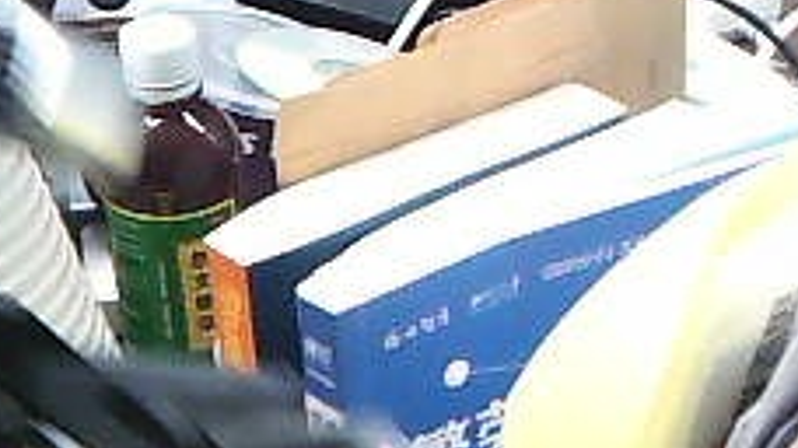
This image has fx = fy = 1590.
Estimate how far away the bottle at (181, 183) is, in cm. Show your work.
Physical size ≈ 4.1 cm
Opposite edges: (132, 179), (233, 189)
Size in the image = sqrt((233 - 132)^2 + (189 - 179)^2) = 101 px
Depth = focal length * physical size / size in the image = 1590 * 4.1 / 101 = 64.5 cm
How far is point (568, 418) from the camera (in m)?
0.290
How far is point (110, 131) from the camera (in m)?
0.302
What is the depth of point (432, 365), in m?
0.391
